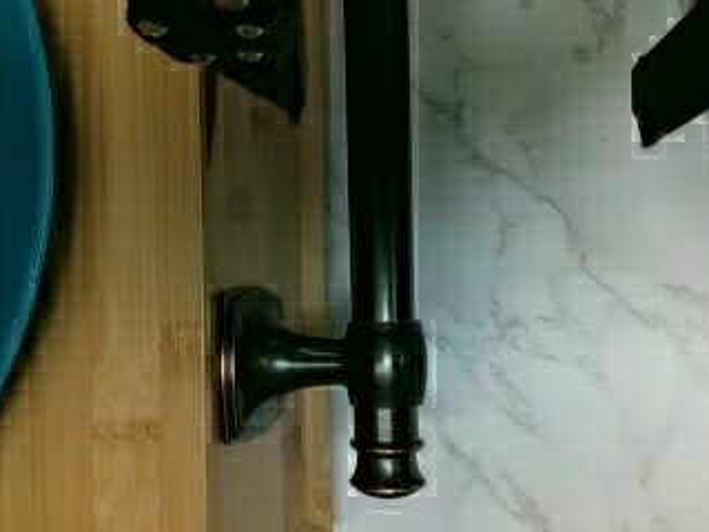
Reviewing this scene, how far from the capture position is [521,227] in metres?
0.300

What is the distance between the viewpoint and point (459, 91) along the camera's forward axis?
307 millimetres

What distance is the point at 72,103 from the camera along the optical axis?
202mm

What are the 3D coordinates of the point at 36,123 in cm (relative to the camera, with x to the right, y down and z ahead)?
(-8.6, -3.9, 18.2)

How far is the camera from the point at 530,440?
299 millimetres

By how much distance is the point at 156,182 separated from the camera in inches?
7.76

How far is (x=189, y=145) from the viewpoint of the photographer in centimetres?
19.5

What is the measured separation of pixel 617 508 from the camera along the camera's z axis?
290 millimetres

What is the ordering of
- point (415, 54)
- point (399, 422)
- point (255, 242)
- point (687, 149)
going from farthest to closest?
point (415, 54) > point (687, 149) > point (255, 242) > point (399, 422)

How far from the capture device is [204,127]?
0.199 m

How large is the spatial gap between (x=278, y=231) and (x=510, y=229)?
0.103 m

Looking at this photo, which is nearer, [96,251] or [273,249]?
[96,251]

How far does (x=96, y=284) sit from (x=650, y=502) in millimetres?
235

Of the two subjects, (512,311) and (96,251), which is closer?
(96,251)

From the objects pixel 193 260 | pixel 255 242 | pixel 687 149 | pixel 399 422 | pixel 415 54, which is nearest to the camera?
pixel 193 260

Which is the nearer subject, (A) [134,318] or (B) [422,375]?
(A) [134,318]

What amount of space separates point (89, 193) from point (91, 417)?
0.220ft

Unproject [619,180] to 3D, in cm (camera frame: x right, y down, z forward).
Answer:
(11.1, -3.6, 29.0)

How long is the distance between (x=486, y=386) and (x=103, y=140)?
191 mm

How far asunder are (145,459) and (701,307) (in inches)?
8.71

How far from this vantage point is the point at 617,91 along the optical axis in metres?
0.290

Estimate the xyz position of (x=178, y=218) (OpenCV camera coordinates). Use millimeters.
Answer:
(-51, -14, 195)

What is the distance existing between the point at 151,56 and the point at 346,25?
6.7cm
